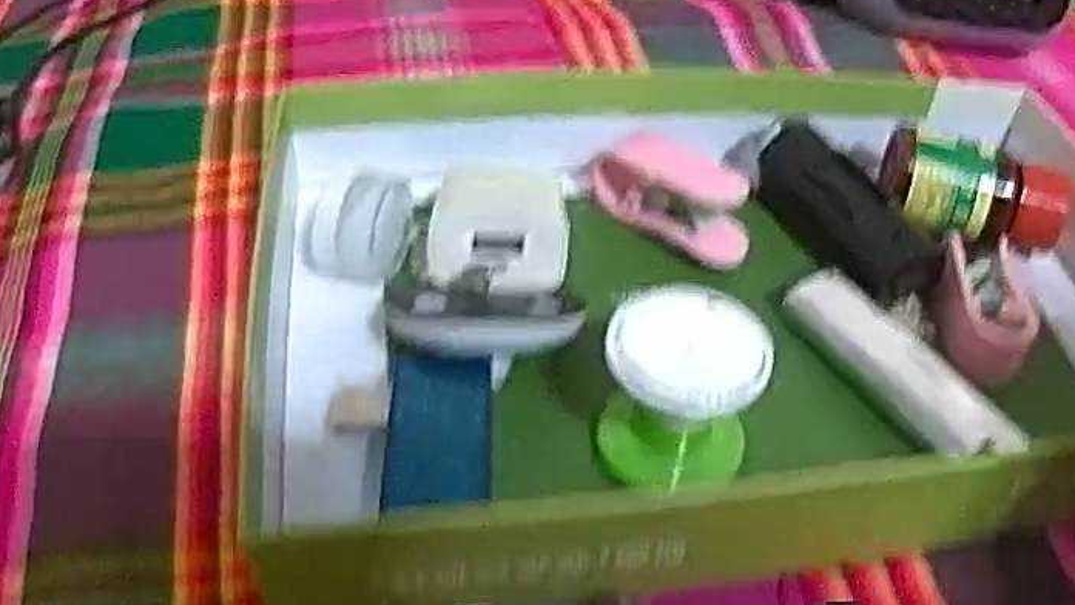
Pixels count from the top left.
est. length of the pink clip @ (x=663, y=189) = 4.7cm
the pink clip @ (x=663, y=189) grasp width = 2.6cm
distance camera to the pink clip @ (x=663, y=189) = 25.4cm
